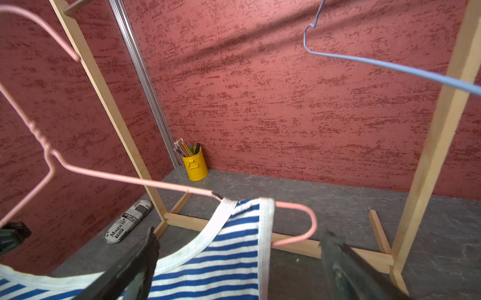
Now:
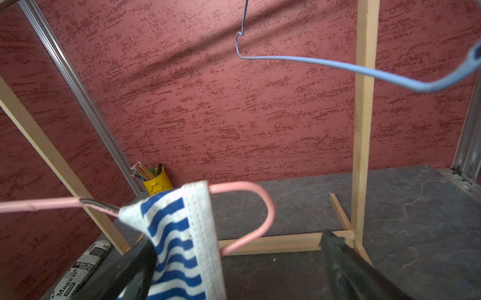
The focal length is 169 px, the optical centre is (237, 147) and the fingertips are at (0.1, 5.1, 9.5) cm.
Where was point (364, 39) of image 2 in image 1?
[467, 48]
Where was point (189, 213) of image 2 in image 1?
[260, 214]
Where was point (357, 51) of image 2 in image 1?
[453, 60]
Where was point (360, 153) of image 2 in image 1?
[425, 177]
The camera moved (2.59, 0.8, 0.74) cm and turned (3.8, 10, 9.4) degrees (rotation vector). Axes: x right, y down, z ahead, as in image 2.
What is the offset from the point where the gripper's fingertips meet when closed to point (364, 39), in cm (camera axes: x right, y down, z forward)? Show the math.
In image 1: (467, 48)
Lens distortion: small, but non-square pixels can throw off triangulation
Estimated depth ≈ 20.5 cm
Right of the camera ≈ 15.5 cm
Down from the camera ≈ -12.2 cm
From the fingertips = (right, down, depth) - fingertips = (15.5, -12.2, 20.5) - (0.1, 5.1, 9.5) = (15.4, -17.3, 11.0) cm
If I closed now, would that point be between the fingertips? no
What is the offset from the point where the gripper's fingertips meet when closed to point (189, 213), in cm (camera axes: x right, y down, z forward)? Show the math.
In image 1: (260, 214)
Lens distortion: small
With the camera's turn undone = (260, 214) rotated by (-3.8, -10, -9.4) degrees = (242, 224)
Parallax in x = 242 - 189 = 53 px
Pixels from centre = 242 - 237 = 5 px
Depth = (focal length · move right - pixels from centre · move ahead) / parallax = (169 · 2.59 - 5 · 0.74) / 53 = (437.71 - 3.7) / 53 = 434.01 / 53 = 8.2 cm
Right of the camera ≈ -2.3 cm
Down from the camera ≈ 3.0 cm
From the fingertips = (right, down, depth) - fingertips = (-2.3, 3.0, 8.2) - (0.1, 5.1, 9.5) = (-2.4, -2.1, -1.3) cm
If I closed now, would that point be between the fingertips? no
